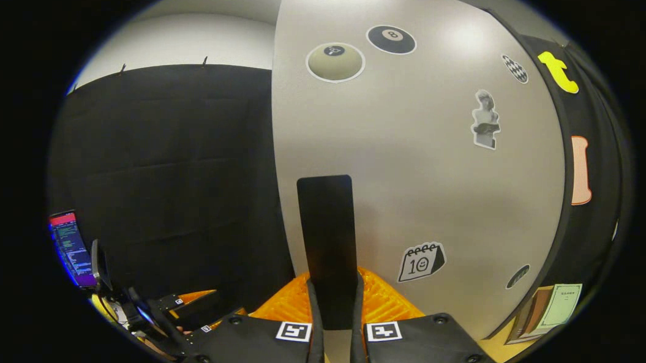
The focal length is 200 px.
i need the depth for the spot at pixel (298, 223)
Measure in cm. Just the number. 14.4
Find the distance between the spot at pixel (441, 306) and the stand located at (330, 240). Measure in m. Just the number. 0.152
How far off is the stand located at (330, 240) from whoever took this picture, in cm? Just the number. 10.2
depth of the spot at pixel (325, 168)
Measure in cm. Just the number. 13.8
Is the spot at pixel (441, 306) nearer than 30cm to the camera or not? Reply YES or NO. YES
